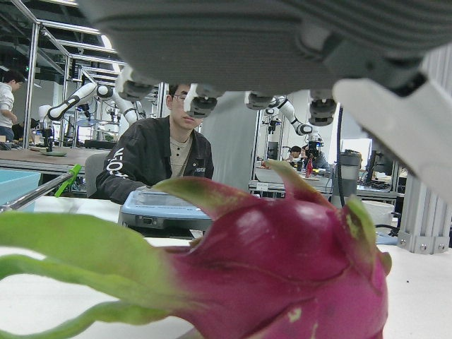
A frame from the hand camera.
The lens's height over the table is 13 cm.
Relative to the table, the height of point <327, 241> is 9 cm.
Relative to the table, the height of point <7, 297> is 0 cm.
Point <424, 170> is 13 cm above the table.
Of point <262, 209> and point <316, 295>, point <262, 209> is higher.
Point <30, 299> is 0 cm above the table.
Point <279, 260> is 9 cm above the table.
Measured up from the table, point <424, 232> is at 3 cm.
